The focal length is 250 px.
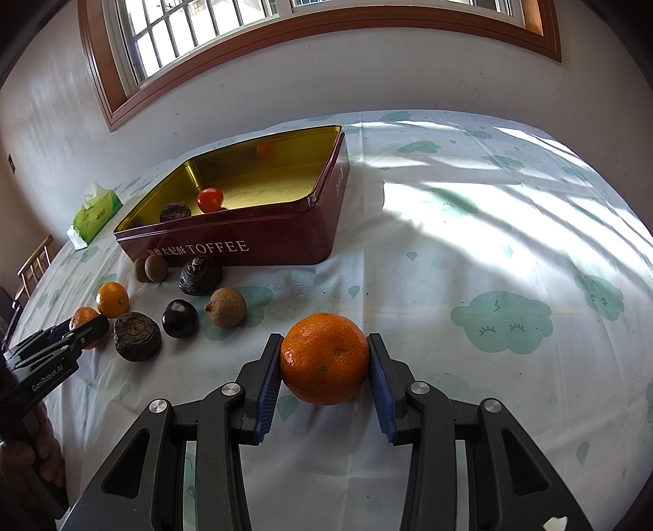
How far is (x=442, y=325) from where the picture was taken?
127mm

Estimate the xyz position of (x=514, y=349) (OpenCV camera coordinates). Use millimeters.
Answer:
(104, 39, 106)

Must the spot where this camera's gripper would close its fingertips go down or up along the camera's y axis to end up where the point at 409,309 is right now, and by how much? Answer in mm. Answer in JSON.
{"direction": "up", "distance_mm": 18}

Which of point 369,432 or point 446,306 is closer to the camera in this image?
point 369,432

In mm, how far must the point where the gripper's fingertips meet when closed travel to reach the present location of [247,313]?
61

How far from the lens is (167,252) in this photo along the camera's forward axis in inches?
7.72

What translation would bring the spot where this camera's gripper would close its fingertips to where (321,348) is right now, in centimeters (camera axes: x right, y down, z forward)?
(-0.2, -0.8, -3.2)

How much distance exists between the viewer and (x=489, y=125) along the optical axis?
0.349 metres

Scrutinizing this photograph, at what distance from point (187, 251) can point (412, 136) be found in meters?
0.340

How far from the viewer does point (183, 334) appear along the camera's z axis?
0.480 feet

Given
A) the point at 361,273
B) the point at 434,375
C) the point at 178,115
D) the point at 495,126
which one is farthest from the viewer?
the point at 178,115

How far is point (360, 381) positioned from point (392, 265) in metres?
0.086

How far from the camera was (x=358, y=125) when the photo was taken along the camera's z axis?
1.295 feet

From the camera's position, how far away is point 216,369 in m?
0.133

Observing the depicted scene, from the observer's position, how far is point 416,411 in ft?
0.228

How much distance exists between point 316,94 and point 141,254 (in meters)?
0.574

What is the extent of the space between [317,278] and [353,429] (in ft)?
0.320

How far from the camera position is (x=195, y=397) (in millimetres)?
123

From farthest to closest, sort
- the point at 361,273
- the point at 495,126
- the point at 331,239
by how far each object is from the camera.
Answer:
the point at 495,126 > the point at 331,239 > the point at 361,273

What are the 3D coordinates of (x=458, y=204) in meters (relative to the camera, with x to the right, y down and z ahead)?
(0.119, -0.066, 0.194)

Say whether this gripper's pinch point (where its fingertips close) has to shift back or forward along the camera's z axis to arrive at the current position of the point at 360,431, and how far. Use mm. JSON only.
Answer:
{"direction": "back", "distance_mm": 30}

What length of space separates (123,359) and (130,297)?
0.076m

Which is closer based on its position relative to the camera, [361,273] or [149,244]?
[361,273]

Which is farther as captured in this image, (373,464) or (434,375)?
(434,375)

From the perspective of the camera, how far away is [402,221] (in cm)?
19.0

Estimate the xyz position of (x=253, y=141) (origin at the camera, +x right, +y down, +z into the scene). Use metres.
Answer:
(-0.092, -0.176, 0.281)

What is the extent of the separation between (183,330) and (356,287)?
0.117 m
